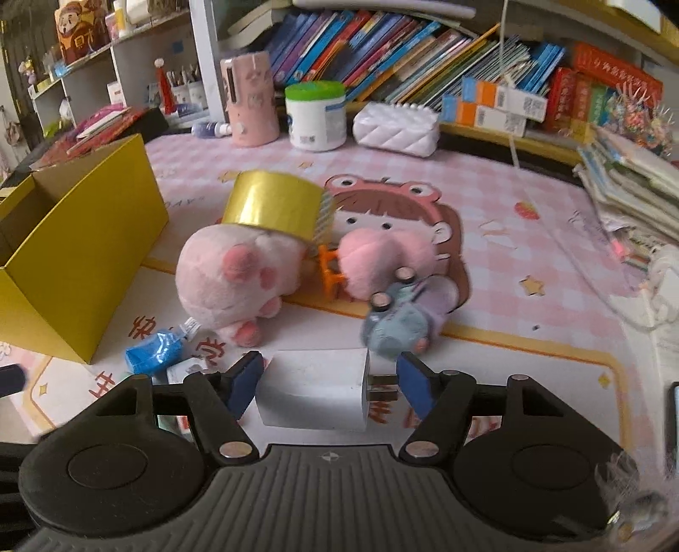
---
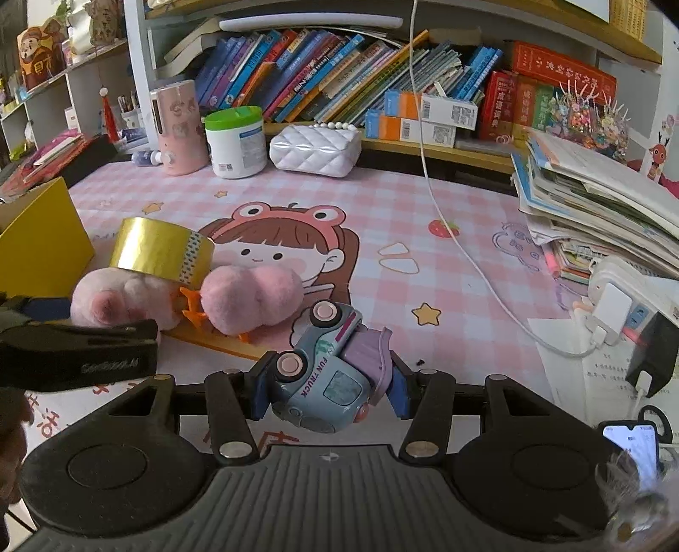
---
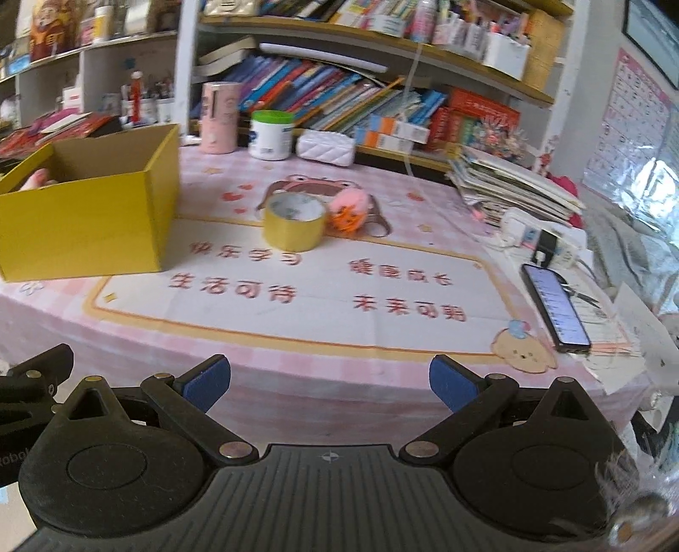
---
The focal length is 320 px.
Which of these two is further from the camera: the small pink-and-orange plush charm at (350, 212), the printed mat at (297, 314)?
That's the small pink-and-orange plush charm.
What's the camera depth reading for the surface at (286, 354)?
Looks like 26.6 centimeters.
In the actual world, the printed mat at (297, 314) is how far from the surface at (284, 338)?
Somewhere around 3.3 centimeters.
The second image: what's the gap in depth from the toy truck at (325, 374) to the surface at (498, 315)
Around 14.0 centimeters, I think.
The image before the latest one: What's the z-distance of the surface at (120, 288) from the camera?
About 18.6 centimeters from the camera.
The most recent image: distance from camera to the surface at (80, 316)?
The camera is 24.1 centimeters from the surface at (80, 316).
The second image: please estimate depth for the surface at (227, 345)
Its depth is about 23.8 centimeters.
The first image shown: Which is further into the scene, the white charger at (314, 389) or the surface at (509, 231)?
The surface at (509, 231) is the more distant one.
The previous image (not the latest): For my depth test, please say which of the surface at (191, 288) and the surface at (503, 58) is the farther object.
The surface at (503, 58) is the more distant one.
